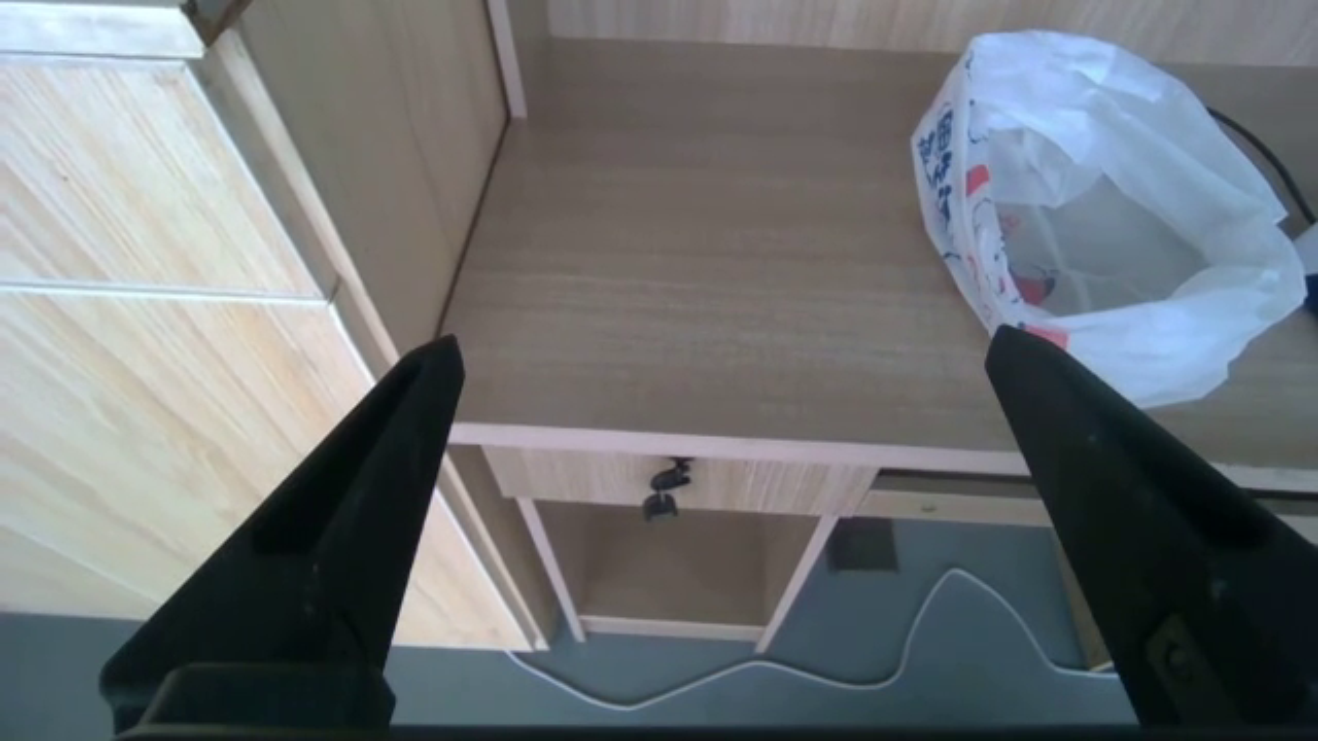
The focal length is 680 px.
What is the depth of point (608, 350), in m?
0.482
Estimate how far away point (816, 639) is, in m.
1.057
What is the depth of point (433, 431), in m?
0.117
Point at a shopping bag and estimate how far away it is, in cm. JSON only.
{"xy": [1113, 206], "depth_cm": 56.5}
